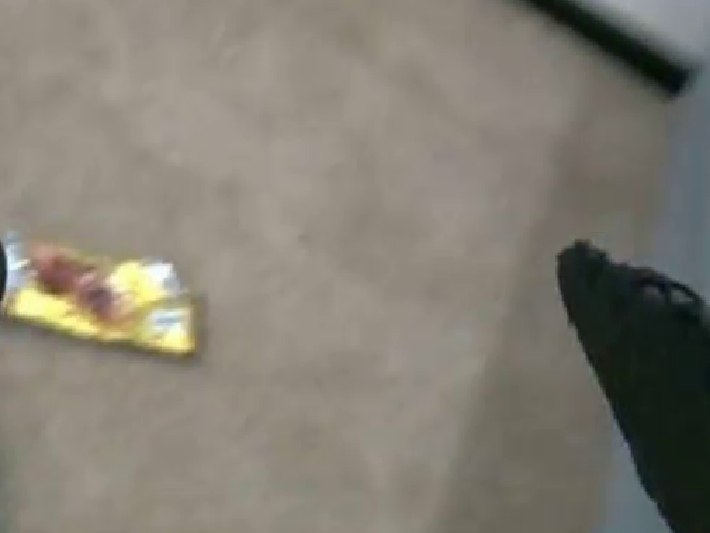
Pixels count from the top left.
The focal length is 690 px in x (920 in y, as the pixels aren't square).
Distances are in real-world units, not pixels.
the point at (x=394, y=151)–the point at (x=432, y=431) distance:
0.311 metres
the point at (x=477, y=175)–the point at (x=440, y=41) distance:
0.231 metres
the point at (x=229, y=21)–the point at (x=572, y=521) distance:
0.601 metres
depth excess of the point at (x=440, y=41) over the point at (x=432, y=431):
0.413 metres
further back: the point at (x=100, y=394) or the point at (x=572, y=521):
the point at (x=572, y=521)
measured depth of the point at (x=394, y=151):
0.864 metres
measured depth of the point at (x=229, y=21):
0.898 metres
depth to the point at (x=477, y=175):
0.899 metres
